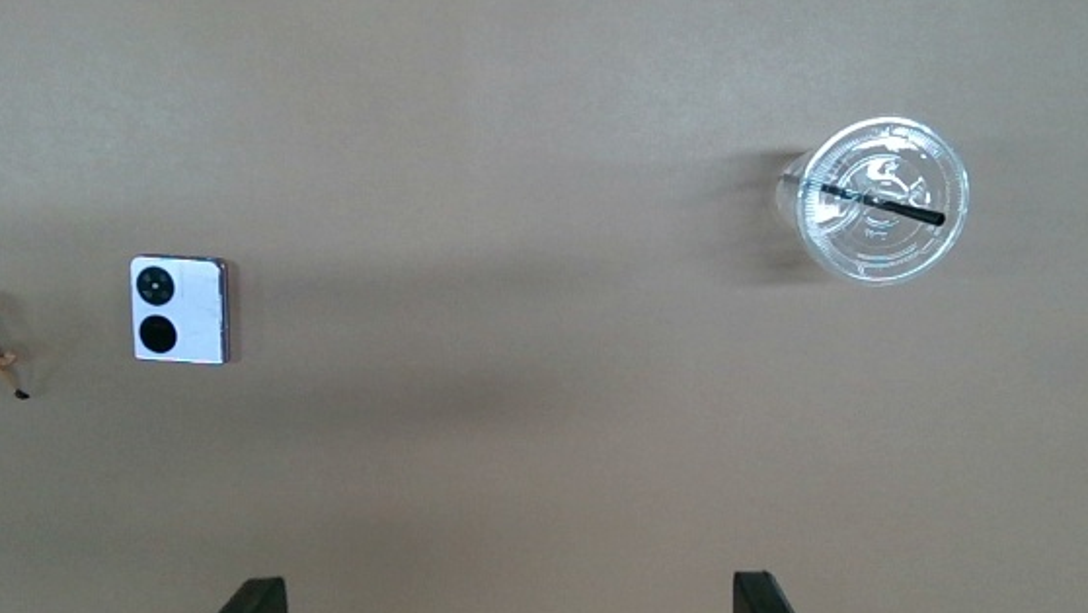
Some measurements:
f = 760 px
Query: width of the phone (metres)? Format: JSON
Result: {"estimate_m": 0.079}
